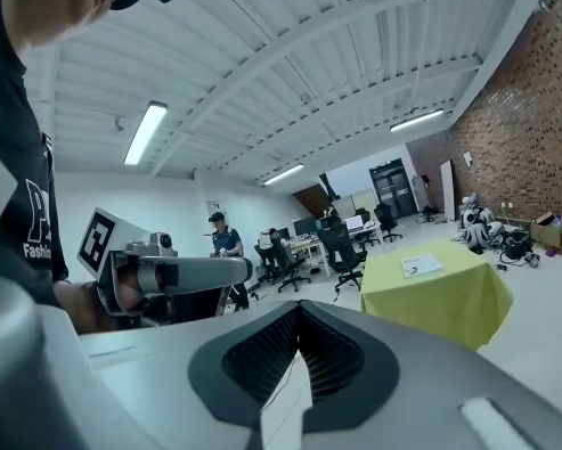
What is the depth value of the spot at 390,310? Use cm. Roughly is fine. Tell me briefly. -> Approximately 67 cm.
Depth ordering question: the spot at 176,119 in front of the spot at 345,157 relative to the camera? -> yes
I'd like the distance from the camera to the spot at 430,109. Use cm. Roughly is fine. Answer in a sentence. -> It's about 266 cm away.
The spot at 381,156 closer than 1100 cm to the lens? -> yes
